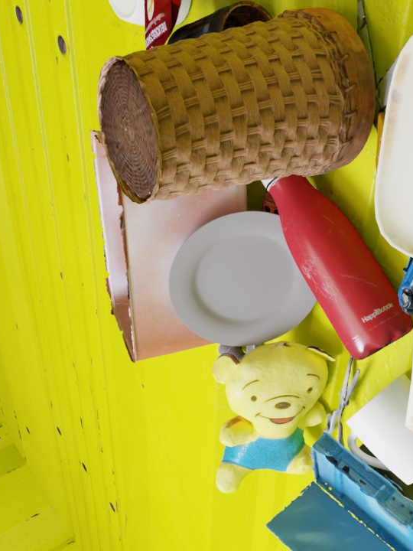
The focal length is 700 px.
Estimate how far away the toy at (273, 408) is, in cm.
88.8
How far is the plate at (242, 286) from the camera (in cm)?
80.6
